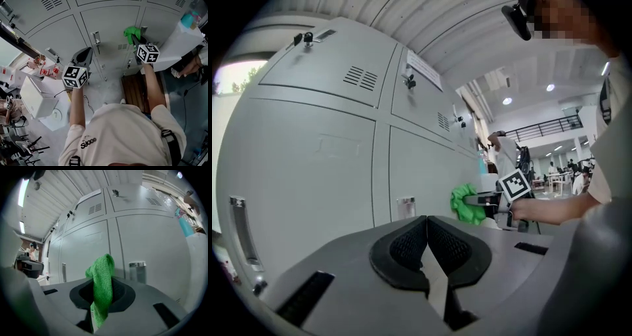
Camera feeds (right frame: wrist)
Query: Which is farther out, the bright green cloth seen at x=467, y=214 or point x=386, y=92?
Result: Looks like the bright green cloth seen at x=467, y=214.
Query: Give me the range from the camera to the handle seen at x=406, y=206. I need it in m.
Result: About 0.188 meters.
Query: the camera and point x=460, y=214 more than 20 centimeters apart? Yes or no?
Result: Yes
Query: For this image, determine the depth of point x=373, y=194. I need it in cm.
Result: Around 14.8 centimeters.
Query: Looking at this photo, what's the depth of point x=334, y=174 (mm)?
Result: About 112 millimeters from the camera.
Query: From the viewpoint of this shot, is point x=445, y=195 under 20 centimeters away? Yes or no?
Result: No
